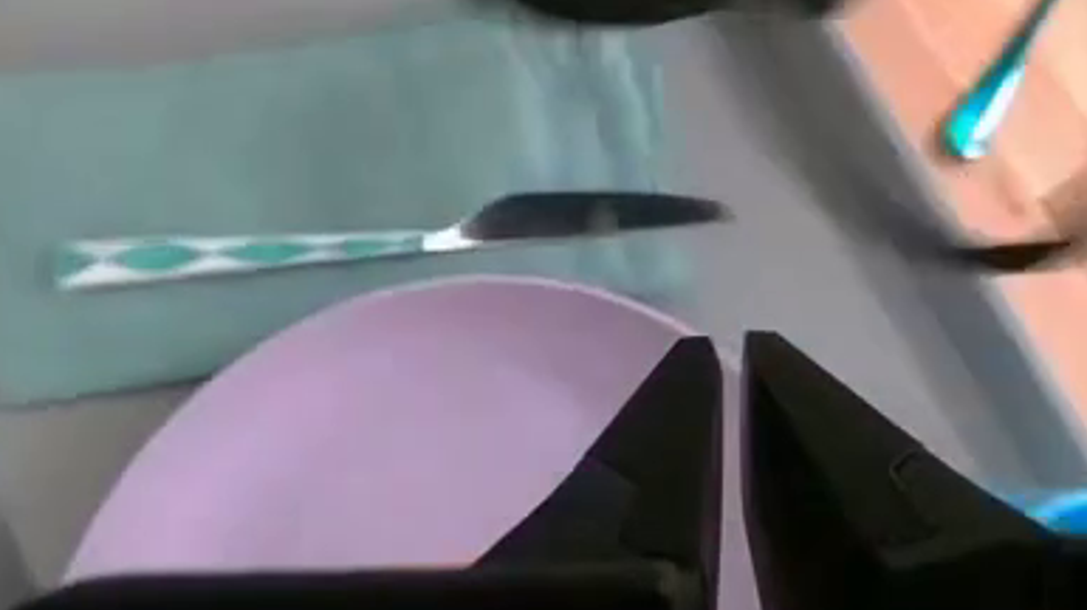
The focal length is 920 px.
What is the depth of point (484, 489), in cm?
30.7
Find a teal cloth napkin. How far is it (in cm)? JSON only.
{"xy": [371, 131], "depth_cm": 32.9}
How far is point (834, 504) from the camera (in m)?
0.07
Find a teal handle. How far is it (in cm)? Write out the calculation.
Position in the image: (131, 258)
Edge pixels: (54, 267), (428, 236)
Size in the image = sqrt((428 - 54)^2 + (267 - 236)^2) = 375 px
Physical size ≈ 12.3 cm
Depth = focal length * physical size / size in the image = 920 * 12.3 / 375 = 30.2 cm
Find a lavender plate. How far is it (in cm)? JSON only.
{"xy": [402, 422], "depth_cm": 30.7}
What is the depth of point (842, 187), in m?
0.36
